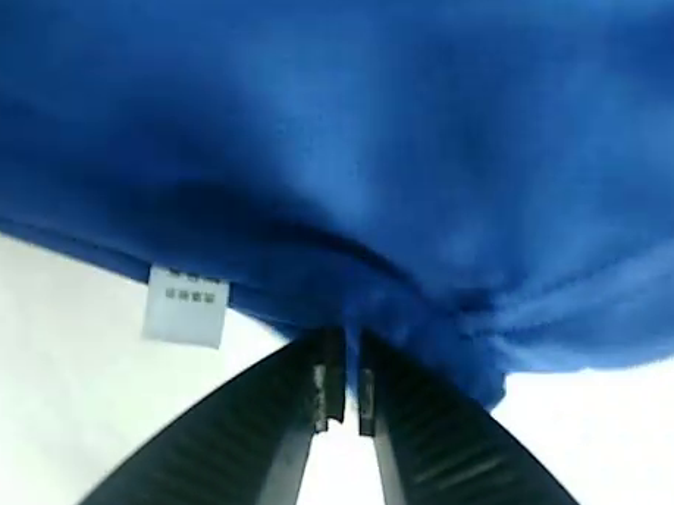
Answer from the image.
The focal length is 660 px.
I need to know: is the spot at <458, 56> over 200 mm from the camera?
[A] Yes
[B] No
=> [B] No
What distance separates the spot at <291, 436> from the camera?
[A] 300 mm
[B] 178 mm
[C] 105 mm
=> [C] 105 mm
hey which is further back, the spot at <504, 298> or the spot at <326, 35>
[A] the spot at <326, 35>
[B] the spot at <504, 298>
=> [B] the spot at <504, 298>
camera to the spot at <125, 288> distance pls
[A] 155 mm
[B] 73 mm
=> [A] 155 mm
